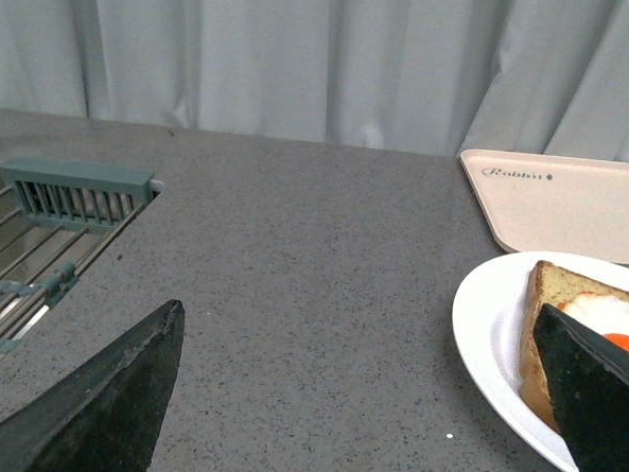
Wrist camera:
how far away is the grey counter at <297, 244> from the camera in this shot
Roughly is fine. Around 44cm
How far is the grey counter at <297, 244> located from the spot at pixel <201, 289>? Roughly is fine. Around 11cm
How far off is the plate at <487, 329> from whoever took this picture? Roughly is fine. Around 32cm
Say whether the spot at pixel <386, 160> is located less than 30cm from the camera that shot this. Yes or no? No
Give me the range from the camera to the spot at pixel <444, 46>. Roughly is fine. Around 57cm
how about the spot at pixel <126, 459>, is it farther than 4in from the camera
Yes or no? No
